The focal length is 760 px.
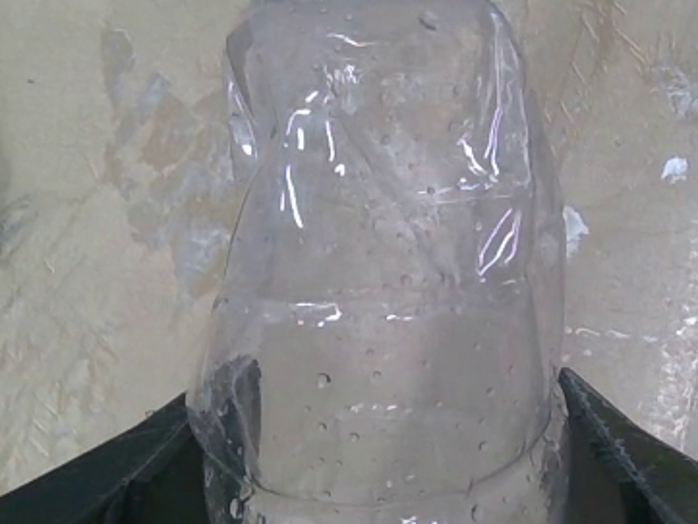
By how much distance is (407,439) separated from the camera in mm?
87

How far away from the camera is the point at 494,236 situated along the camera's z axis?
0.087 m

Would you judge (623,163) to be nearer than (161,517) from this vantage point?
No

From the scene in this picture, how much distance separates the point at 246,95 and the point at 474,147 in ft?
0.091

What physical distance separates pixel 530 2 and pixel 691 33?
62 mm

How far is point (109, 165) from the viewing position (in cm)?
30.5

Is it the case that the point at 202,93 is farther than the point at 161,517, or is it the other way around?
the point at 202,93

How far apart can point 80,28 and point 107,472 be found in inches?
10.37

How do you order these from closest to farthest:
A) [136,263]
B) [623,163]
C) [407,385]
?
[407,385]
[623,163]
[136,263]

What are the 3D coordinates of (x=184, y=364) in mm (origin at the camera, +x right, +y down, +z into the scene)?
(-59, 38, 286)

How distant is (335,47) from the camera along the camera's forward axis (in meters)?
0.088

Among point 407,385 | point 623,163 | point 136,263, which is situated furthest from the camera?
point 136,263

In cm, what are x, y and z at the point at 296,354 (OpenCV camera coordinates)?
(-0.6, 1.1, 8.7)

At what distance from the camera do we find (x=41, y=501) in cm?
8.8

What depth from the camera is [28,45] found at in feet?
1.050

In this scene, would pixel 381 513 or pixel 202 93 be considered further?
pixel 202 93

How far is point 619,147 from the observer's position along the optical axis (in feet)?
0.885

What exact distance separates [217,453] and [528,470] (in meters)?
0.041

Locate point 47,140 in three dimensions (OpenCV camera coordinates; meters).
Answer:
(-0.118, -0.048, 0.311)

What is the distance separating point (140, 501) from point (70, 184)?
0.239 meters

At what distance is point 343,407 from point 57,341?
0.237 metres

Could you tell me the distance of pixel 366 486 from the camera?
88mm

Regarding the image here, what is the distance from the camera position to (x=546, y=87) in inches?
10.96
